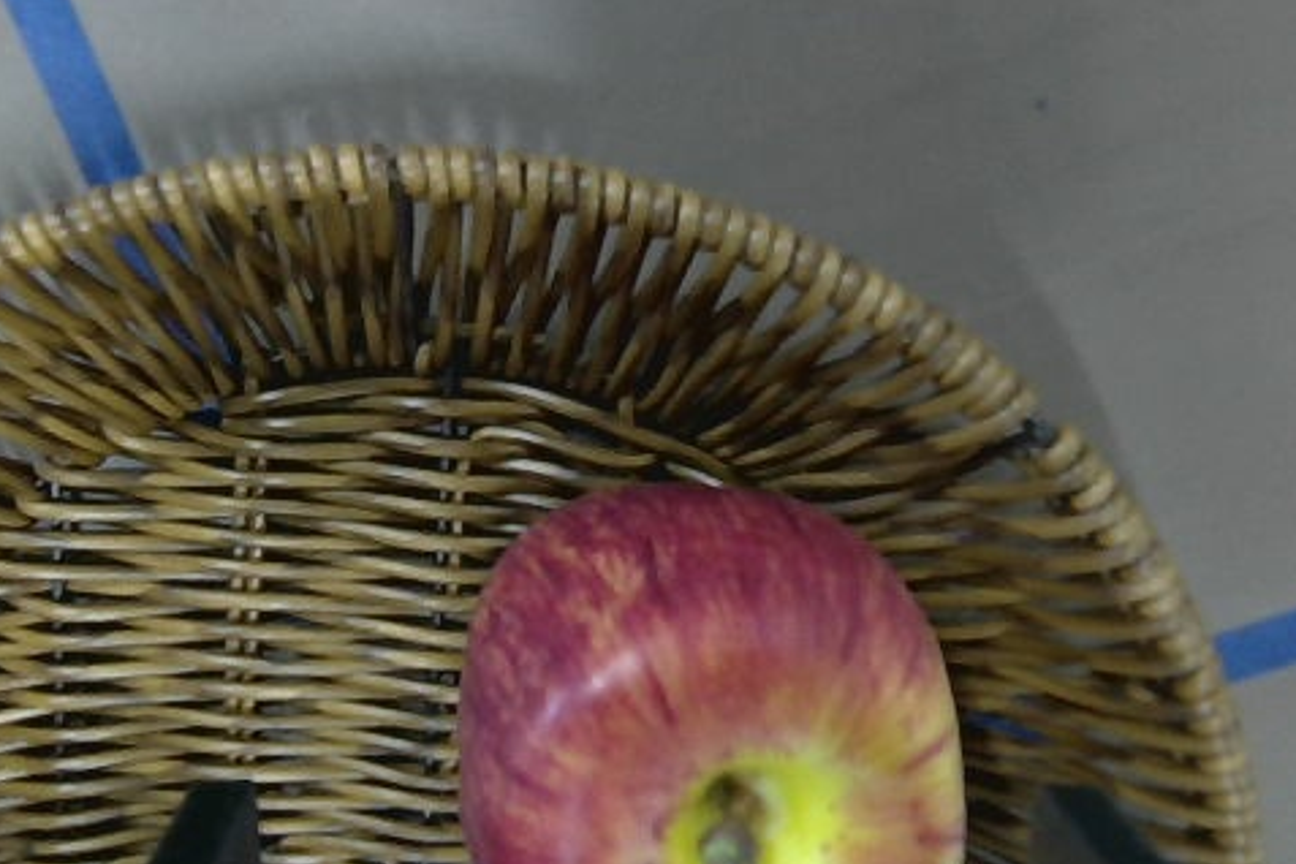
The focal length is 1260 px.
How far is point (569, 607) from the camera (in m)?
0.150
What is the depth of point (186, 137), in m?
0.192
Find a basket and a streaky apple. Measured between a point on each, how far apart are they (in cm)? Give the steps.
Basket: pixel (134, 512), depth ≈ 19.7 cm
Streaky apple: pixel (713, 764), depth ≈ 14.4 cm
Difference across the image ≈ 8.6 cm
Depth difference = 19.7 - 14.4 = 5.3 cm
Total distance = √(difference across the image² + depth difference²) = √(8.6² + 5.3²) = 10.1 cm
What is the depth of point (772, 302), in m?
0.167
